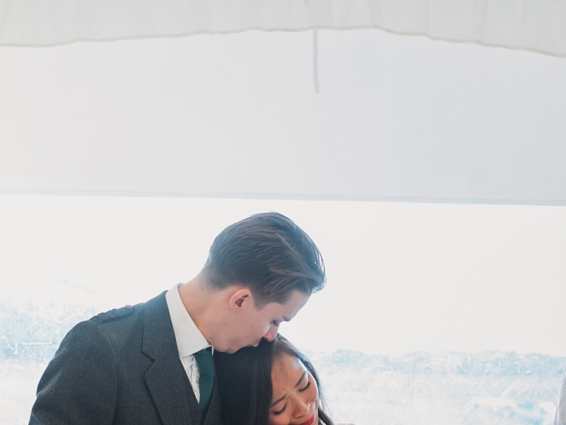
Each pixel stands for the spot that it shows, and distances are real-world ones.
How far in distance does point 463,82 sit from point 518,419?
3.42ft

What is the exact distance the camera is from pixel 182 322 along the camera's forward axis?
2273 mm

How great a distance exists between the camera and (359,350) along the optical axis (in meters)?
3.13

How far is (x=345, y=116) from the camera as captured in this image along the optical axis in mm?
3140

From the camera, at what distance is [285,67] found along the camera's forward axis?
3142mm

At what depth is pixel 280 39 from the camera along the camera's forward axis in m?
3.15

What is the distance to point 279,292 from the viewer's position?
2.24 metres

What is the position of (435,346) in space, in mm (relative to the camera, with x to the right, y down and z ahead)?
(463, 412, 3158)

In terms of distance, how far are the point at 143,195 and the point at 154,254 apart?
18cm

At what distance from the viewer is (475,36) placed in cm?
276

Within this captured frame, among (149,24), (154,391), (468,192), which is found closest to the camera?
(154,391)

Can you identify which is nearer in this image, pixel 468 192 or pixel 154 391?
pixel 154 391

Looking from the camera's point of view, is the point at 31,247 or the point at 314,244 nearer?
the point at 314,244

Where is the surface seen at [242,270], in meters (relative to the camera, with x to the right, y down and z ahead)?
(-0.09, 0.13, 2.23)

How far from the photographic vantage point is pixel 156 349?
7.30 feet

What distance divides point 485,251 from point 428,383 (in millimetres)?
436

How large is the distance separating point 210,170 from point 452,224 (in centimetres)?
75

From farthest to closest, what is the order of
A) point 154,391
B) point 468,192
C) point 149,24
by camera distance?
1. point 468,192
2. point 149,24
3. point 154,391

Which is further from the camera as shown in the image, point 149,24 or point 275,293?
point 149,24

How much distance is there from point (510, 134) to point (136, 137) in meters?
1.13

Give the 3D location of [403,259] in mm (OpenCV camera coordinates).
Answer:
(361, 146, 3146)

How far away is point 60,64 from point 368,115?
3.10 feet

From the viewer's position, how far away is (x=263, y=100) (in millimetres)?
3122
